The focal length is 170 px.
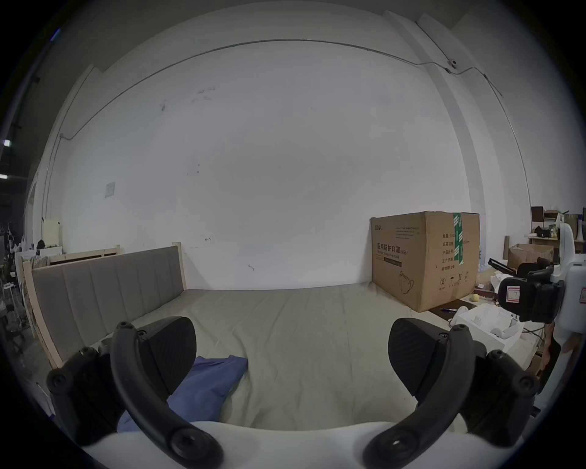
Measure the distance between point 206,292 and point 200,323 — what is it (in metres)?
0.514

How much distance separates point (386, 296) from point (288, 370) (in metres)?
0.790

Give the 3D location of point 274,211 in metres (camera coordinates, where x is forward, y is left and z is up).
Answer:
(1.262, 0.135, 0.174)

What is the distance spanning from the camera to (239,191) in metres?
1.250

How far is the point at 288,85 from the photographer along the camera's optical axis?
1.224 metres

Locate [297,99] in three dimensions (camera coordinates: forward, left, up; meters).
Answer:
(1.231, -0.040, 1.192)

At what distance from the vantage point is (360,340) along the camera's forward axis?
55.5cm

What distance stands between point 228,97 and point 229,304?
173.6 cm

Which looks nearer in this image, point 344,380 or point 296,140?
point 344,380

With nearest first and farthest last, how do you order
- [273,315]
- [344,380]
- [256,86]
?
[344,380] → [273,315] → [256,86]

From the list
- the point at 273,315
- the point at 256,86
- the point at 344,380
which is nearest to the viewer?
the point at 344,380

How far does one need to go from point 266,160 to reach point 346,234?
2.746 ft

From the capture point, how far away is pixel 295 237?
1271 millimetres

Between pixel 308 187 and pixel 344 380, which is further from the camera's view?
pixel 308 187

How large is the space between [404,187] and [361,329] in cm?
123.0

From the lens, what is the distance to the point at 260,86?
1.219 m

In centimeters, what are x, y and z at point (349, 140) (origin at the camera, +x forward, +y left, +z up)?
(125.1, -46.3, 78.1)

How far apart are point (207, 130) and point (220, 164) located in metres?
0.393

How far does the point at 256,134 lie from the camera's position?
4.059 feet

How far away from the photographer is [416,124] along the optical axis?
1.235m

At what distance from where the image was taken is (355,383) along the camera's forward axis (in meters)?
0.347

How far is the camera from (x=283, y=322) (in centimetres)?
75.1

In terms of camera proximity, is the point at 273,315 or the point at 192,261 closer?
the point at 273,315
